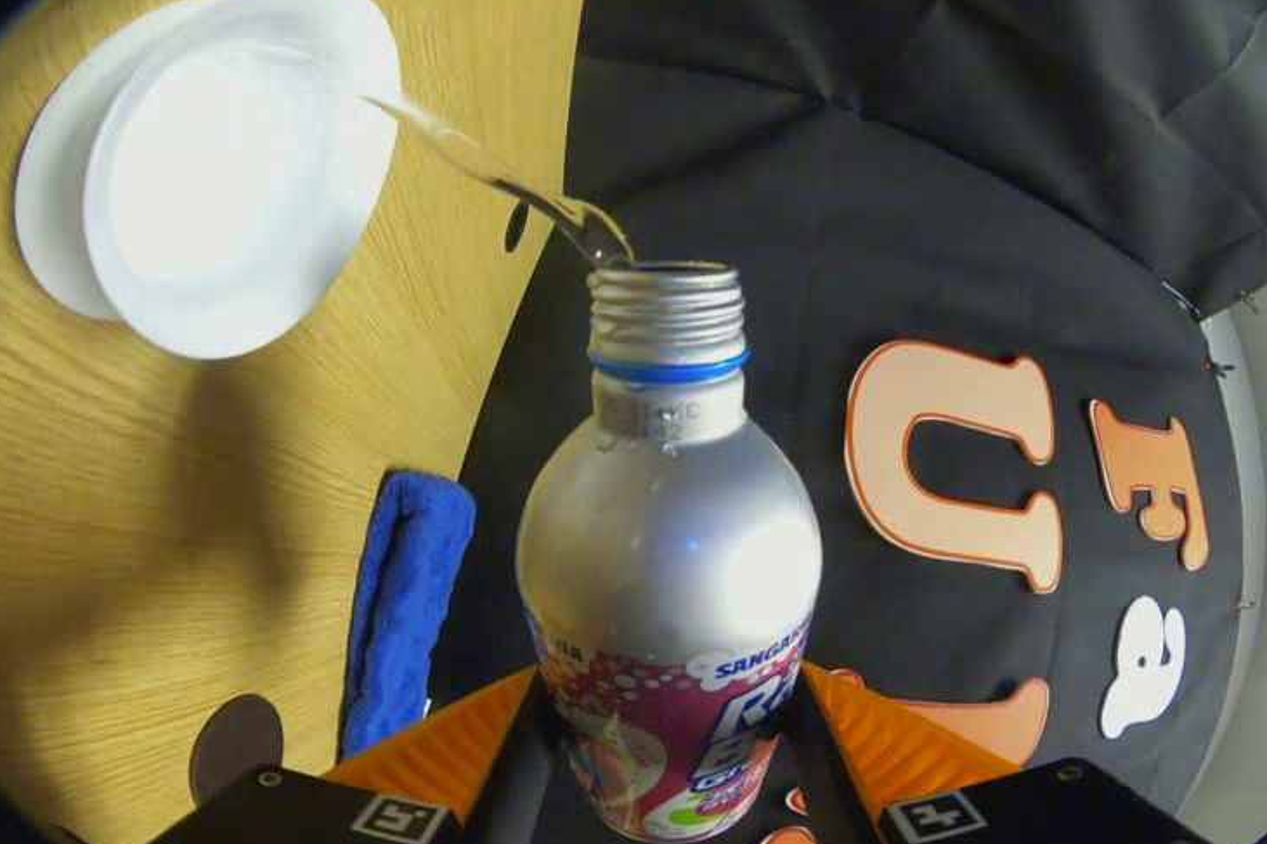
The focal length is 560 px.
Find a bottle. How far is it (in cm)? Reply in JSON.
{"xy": [669, 531], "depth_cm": 8.9}
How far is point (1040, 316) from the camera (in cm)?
73.8
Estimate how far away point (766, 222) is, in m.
0.72
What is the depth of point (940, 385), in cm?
64.7
